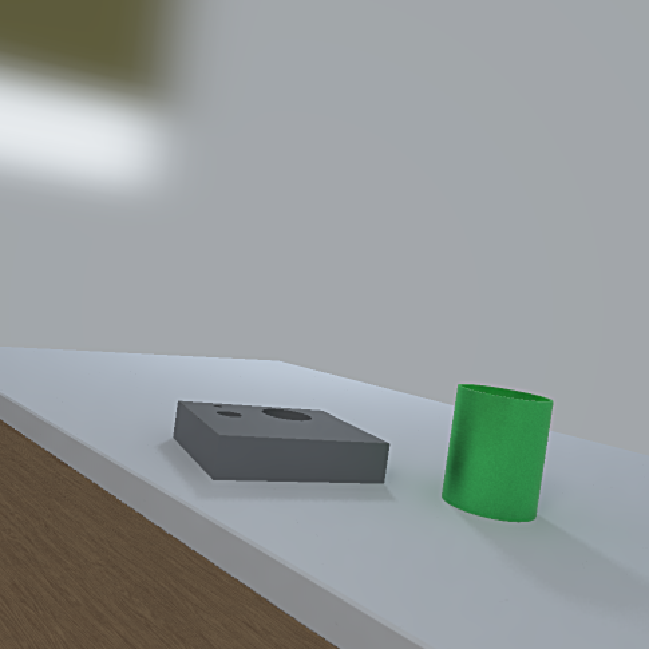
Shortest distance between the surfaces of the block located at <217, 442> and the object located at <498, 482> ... 0.05m
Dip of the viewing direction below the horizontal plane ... 2 deg
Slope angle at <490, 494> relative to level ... 90 deg
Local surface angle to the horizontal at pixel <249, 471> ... 90 deg
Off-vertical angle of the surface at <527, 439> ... 0 deg
